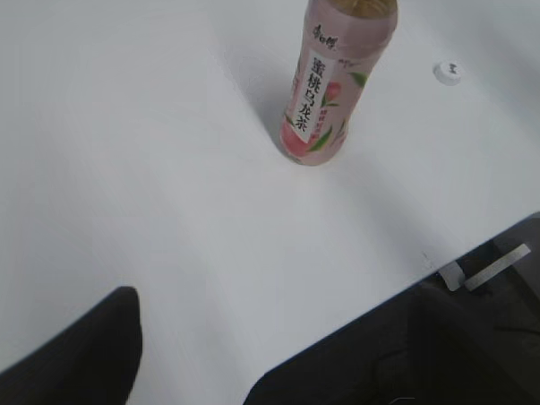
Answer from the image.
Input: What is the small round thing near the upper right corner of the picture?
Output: It looks like a small white cap.
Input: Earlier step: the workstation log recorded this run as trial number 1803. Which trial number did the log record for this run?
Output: Trial number 1803
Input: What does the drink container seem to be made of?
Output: Clear plastic
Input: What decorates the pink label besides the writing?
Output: It has pictures of pink peaches or blossoms with green leaves.
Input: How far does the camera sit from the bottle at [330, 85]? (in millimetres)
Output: 324
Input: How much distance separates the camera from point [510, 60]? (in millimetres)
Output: 514
